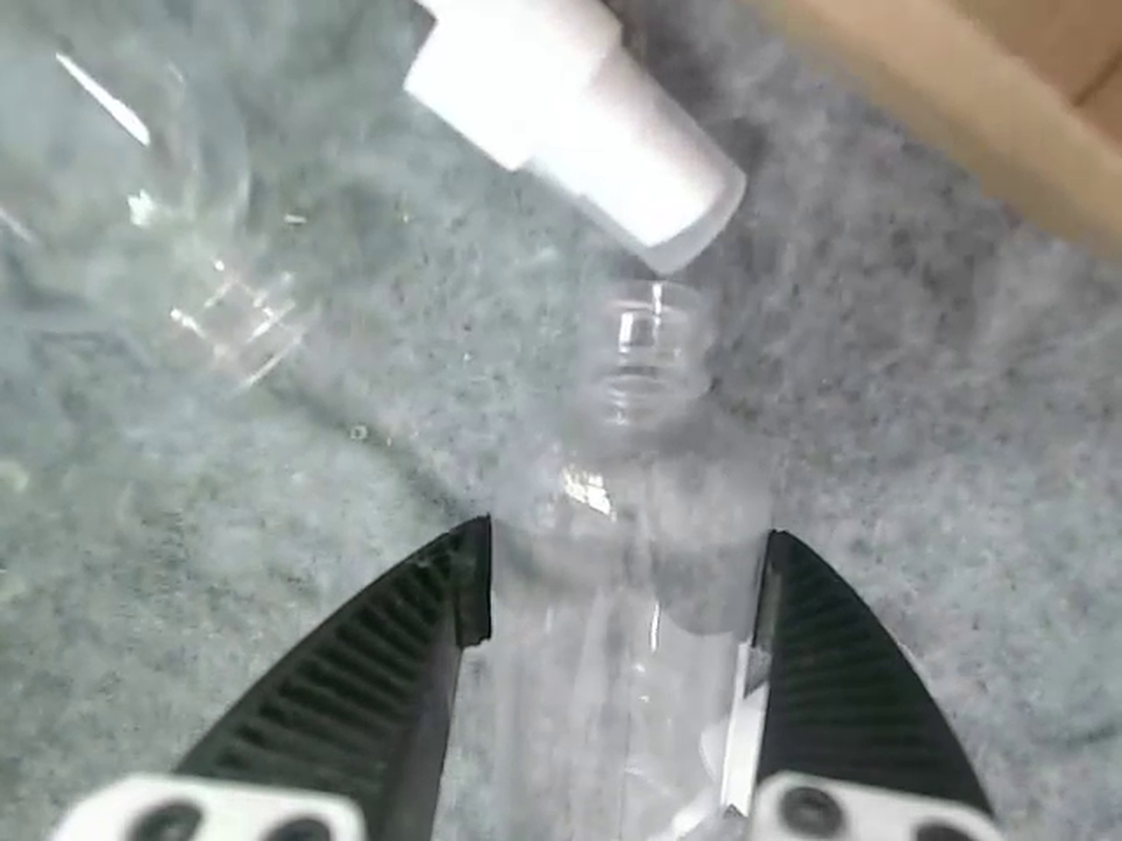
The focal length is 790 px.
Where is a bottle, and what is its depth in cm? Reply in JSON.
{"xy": [633, 507], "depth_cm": 12.4}
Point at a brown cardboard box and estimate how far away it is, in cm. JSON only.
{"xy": [1035, 53], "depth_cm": 10.4}
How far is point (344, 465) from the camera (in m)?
0.138
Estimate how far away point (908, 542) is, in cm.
14.3
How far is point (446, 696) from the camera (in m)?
0.109
